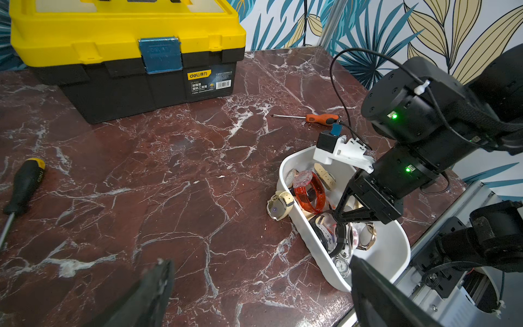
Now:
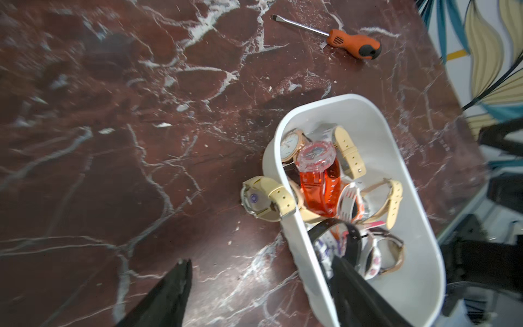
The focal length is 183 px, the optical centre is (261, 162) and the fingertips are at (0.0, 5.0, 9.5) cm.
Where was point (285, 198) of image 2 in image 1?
[289, 197]
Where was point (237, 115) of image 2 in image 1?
[258, 167]
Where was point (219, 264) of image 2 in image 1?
[256, 248]
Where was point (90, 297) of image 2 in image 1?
[193, 263]
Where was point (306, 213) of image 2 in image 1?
[305, 212]
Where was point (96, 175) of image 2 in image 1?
[193, 202]
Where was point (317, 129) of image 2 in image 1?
[307, 168]
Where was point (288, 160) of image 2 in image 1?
[290, 186]
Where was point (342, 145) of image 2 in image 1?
[319, 171]
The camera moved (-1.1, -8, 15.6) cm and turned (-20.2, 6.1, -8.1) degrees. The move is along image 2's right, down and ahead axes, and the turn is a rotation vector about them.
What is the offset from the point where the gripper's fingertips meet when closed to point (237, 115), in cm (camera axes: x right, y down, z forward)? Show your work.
Same point in image 1: (258, 167)
Lens distortion: small, but non-square pixels can throw off triangulation
Depth by eye ≈ 22.7 cm
Right of the camera ≈ -2.9 cm
Down from the camera ≈ -5.5 cm
From the fingertips = (right, down, depth) − fingertips = (-2.9, -5.5, 22.7) − (0.0, 5.0, 9.5) = (-2.9, -10.5, 13.2) cm
Between the fingers? no
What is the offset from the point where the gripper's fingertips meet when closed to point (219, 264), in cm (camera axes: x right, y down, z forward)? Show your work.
Same point in image 1: (256, 248)
Lens distortion: small
Without the rotation = (256, 248) rotated by (20.2, -6.1, 8.1) degrees = (231, 176)
Parallax in y = 176 − 264 = -88 px
Pixels from centre = 176 − 162 = 14 px
Depth = (focal length × move down − pixels from centre × move ahead) / parallax = (183 × (-8) − 14 × 15.6) / (-88) = (-1464 − 218.4) / (-88) = -1682.4 / (-88) = 19.1 cm
Right of the camera ≈ -4.4 cm
Down from the camera ≈ 9.9 cm
From the fingertips = (right, down, depth) − fingertips = (-4.4, 9.9, 19.1) − (0.0, 5.0, 9.5) = (-4.4, 4.9, 9.6) cm
Between the fingers? no
